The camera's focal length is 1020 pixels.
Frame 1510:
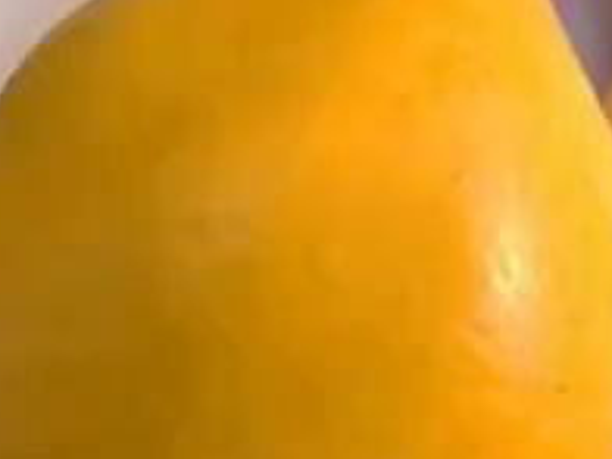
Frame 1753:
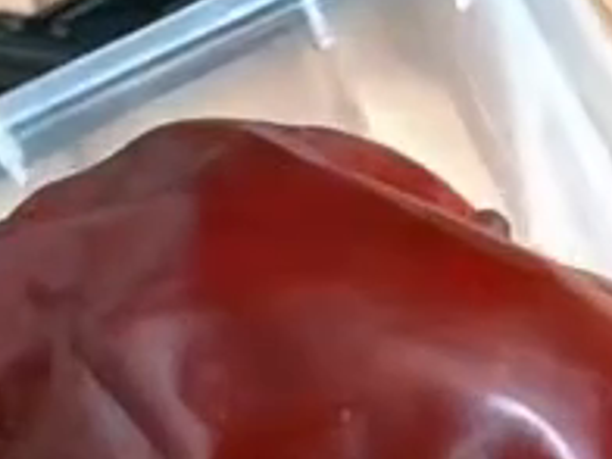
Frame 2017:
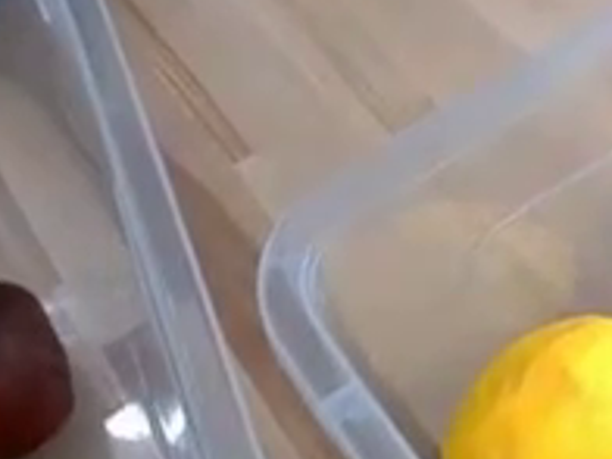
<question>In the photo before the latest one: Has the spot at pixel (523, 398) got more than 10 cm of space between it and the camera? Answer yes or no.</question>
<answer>no</answer>
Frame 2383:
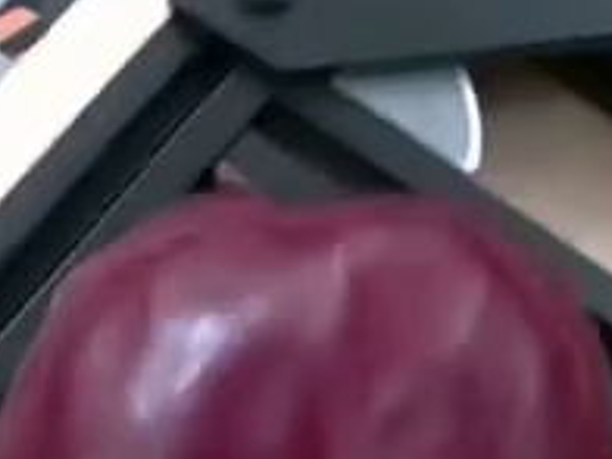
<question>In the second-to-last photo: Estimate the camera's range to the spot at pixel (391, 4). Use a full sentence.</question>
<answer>The camera is separated from the spot at pixel (391, 4) by 49.0 cm.</answer>
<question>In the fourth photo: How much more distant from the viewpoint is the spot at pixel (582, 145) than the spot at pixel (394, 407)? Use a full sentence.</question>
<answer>Depth-wise, the spot at pixel (582, 145) exceeds the spot at pixel (394, 407) by 8.0 cm.</answer>
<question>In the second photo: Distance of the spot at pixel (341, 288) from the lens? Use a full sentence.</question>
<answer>The picture puts the spot at pixel (341, 288) at a depth of 6.9 cm.</answer>
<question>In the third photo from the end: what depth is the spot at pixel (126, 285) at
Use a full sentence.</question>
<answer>The spot at pixel (126, 285) is at a depth of 7.1 cm.</answer>
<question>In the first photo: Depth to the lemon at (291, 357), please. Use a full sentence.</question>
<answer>From the look of it, the lemon at (291, 357) is 7.4 cm from the camera.</answer>
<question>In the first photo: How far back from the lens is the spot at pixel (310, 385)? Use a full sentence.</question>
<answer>The camera sees the spot at pixel (310, 385) at a depth of 7.4 cm.</answer>
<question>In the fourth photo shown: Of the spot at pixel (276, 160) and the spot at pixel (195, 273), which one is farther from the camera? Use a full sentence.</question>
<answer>Of the pair the spot at pixel (195, 273) and the spot at pixel (276, 160), the one farther out is the spot at pixel (276, 160).</answer>
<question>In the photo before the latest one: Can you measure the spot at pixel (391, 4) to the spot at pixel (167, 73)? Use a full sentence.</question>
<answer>As the crow flies, the spot at pixel (391, 4) to the spot at pixel (167, 73) is 10.8 cm.</answer>
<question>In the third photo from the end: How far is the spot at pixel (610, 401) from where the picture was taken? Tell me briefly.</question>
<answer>The depth of the spot at pixel (610, 401) is 6.6 cm.</answer>
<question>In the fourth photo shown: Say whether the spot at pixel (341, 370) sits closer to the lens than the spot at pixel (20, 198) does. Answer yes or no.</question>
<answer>yes</answer>
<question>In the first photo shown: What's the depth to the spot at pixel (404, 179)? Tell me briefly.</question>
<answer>The spot at pixel (404, 179) sits 7.5 cm from the camera.</answer>
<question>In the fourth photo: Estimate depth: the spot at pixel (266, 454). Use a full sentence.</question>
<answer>The distance from the camera to the spot at pixel (266, 454) is 8.9 cm.</answer>
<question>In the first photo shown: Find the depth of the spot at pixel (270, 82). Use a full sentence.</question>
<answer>The estimated depth of the spot at pixel (270, 82) from the camera is 7.6 cm.</answer>
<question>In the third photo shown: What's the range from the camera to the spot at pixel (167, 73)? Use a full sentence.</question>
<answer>The spot at pixel (167, 73) has a depth from the camera of 48.4 cm.</answer>
